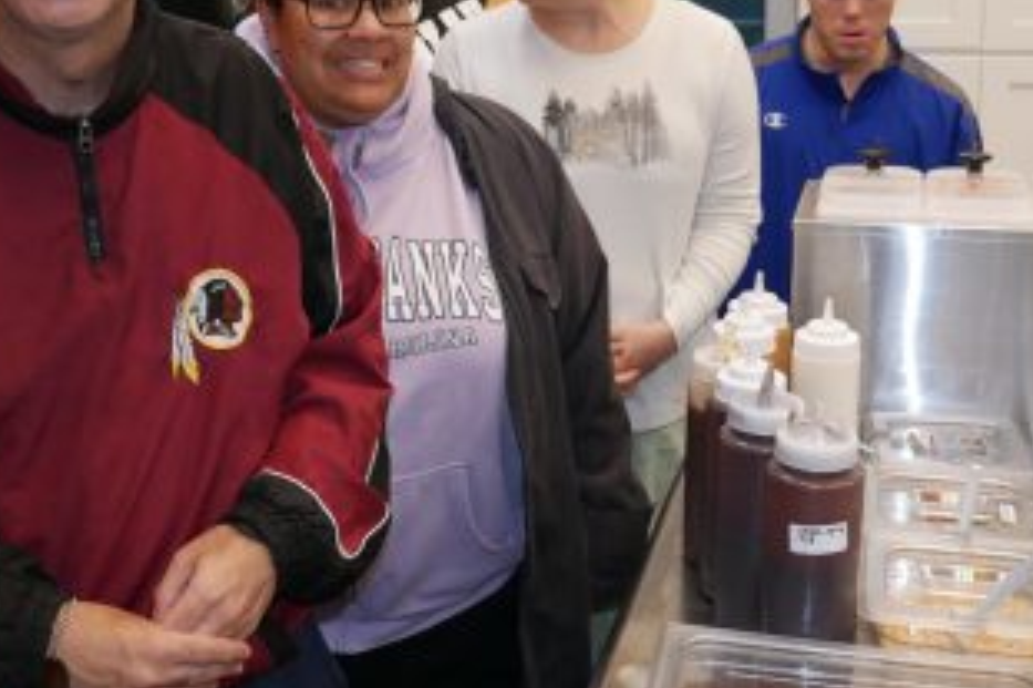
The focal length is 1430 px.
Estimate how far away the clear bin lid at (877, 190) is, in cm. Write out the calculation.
Endpoints: (819, 194), (924, 194)
Physical size ≈ 12.6 cm
Size in the image = 924 - 819 = 105 px
Distance from the camera = focal length * physical size / size in the image = 1430 * 12.6 / 105 = 171.6 cm
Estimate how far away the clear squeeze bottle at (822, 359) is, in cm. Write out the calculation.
Endpoints: (828, 299), (828, 426)
Physical size ≈ 12.3 cm
Size in the image = 426 - 299 = 127 px
Distance from the camera = focal length * physical size / size in the image = 1430 * 12.3 / 127 = 138.5 cm
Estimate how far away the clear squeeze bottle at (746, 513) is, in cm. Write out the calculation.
Endpoints: (769, 363), (733, 629)
Physical size ≈ 22.6 cm
Size in the image = sqrt((769 - 733)^2 + (629 - 363)^2) = 268 px
Distance from the camera = focal length * physical size / size in the image = 1430 * 22.6 / 268 = 120.6 cm
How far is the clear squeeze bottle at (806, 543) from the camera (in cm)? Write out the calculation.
Endpoints: (818, 421), (806, 639)
Physical size ≈ 17.4 cm
Size in the image = sqrt((818 - 806)^2 + (639 - 421)^2) = 218 px
Distance from the camera = focal length * physical size / size in the image = 1430 * 17.4 / 218 = 114.1 cm
